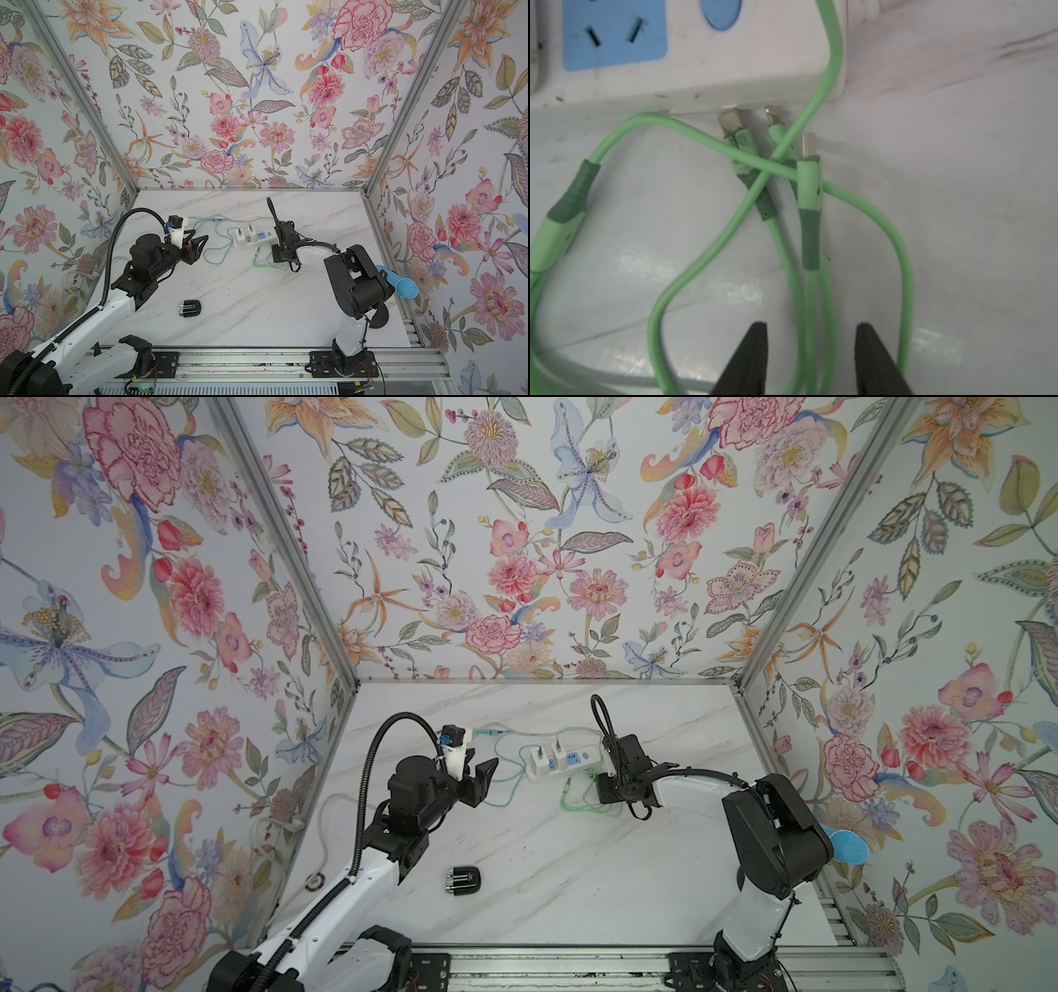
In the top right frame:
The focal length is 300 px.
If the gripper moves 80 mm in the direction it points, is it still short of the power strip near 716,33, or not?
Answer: No
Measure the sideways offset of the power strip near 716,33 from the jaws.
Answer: 2.9 cm left
